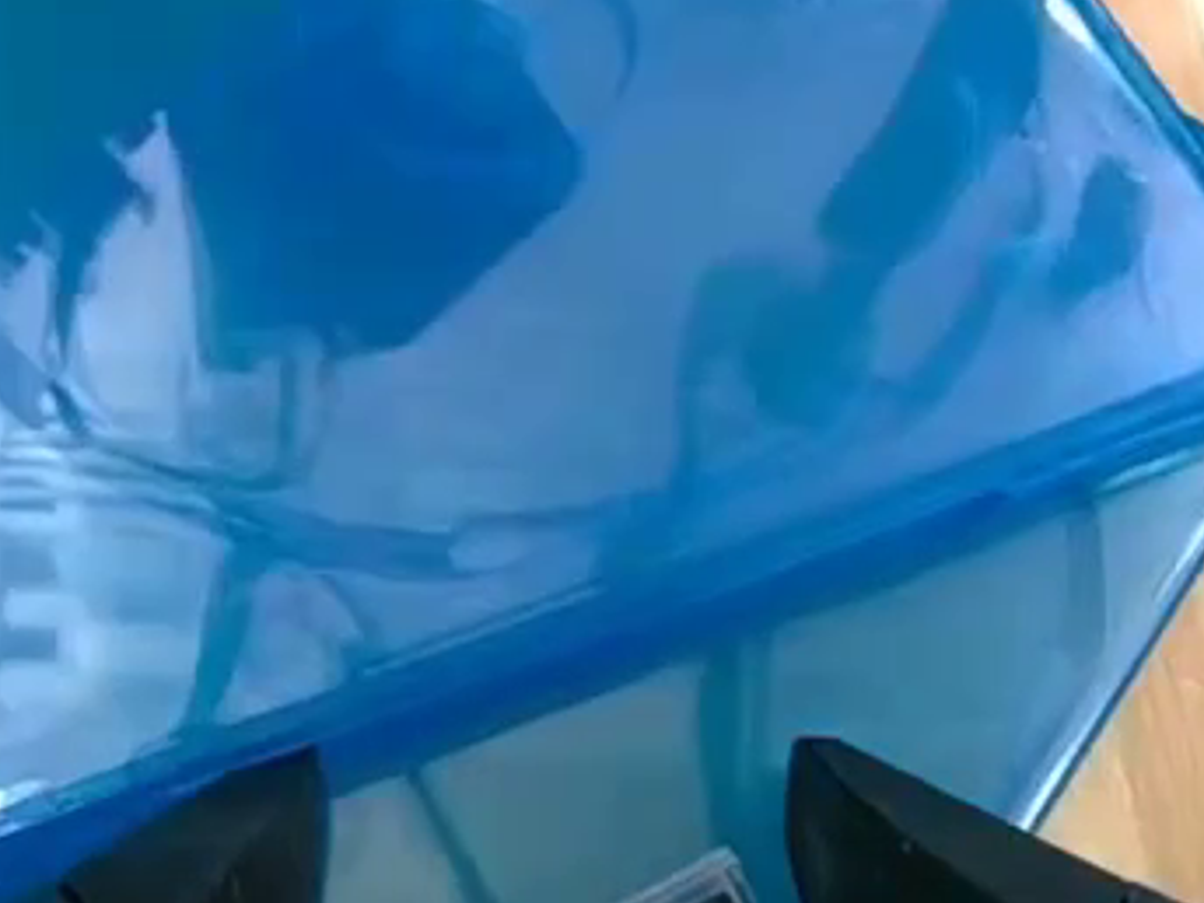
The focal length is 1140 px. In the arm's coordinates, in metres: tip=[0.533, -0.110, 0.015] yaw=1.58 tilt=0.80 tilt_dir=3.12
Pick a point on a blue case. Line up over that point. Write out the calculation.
Blue case: at (257, 348)
Spot straight below the gripper: (548, 830)
Offset right in the image: about -0.034 m
Offset up in the image: about 0.052 m
Image right, in the arm's axes = (cos(yaw), sin(yaw)) = (cos(1.58), sin(1.58)) = (-0.009, 1.000)
Image up, in the arm's axes = (-sin(yaw), cos(yaw)) = (-1.000, -0.009)
Move = offset right * image right + offset up * image up = -0.034 * (-0.009, 1.000) + 0.052 * (-1.000, -0.009) = (-0.052, -0.034) m
Goal = tip + move = (0.533, -0.110) + (-0.052, -0.034) = (0.481, -0.144) m
Distance to move = sqrt((-0.052)^2 + (-0.034)^2) = 0.062 m
Already lined up (within 0.02 m)? 0.062 >= 0.02, so no
